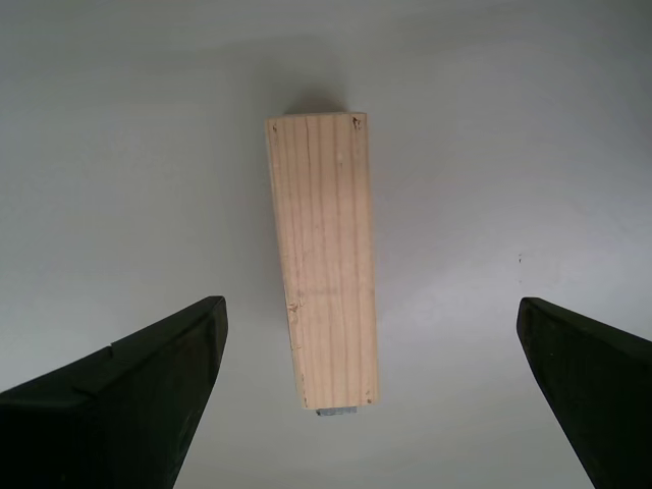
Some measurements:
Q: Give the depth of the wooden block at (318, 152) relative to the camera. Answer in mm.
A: 140 mm.
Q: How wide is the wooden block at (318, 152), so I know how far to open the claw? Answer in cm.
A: 3.4 cm.
